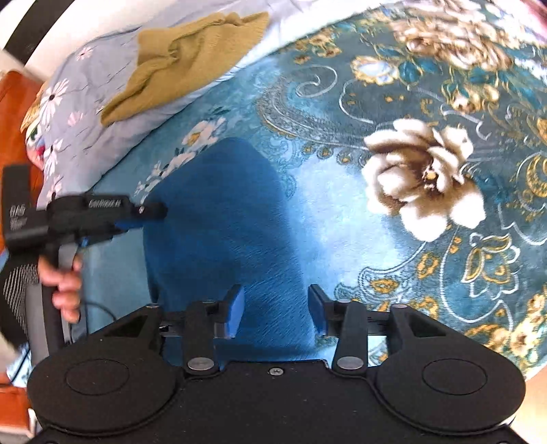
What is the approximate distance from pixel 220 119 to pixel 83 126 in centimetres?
58.4

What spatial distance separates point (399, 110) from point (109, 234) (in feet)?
1.28

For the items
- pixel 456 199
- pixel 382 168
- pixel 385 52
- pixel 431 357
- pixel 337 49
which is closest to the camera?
pixel 431 357

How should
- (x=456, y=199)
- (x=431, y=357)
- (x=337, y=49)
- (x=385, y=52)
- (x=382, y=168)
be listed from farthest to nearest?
(x=337, y=49) → (x=385, y=52) → (x=382, y=168) → (x=456, y=199) → (x=431, y=357)

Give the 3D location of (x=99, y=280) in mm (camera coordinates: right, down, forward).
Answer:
(-380, 109, 436)

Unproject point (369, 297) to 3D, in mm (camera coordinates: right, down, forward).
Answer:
(94, 70, 244)

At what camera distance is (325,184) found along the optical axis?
302mm

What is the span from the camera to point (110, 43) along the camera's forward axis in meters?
0.84

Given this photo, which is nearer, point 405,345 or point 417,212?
point 405,345

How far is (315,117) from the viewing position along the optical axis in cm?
34.1

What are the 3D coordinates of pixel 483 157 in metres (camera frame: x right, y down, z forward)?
(0.251, -0.088, 0.227)

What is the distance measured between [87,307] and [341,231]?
0.54m

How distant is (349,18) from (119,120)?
1.870 ft

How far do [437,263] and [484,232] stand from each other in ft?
0.22

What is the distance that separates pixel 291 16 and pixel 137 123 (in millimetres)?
399

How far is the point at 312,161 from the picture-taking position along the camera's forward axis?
320 millimetres

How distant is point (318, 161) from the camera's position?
0.32 meters

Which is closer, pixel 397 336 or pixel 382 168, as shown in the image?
pixel 397 336

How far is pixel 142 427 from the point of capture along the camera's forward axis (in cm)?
3.3

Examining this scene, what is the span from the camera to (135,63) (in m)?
0.68

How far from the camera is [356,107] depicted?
31.9 centimetres

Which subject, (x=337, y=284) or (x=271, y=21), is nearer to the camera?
(x=337, y=284)

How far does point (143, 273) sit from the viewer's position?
38.4 cm
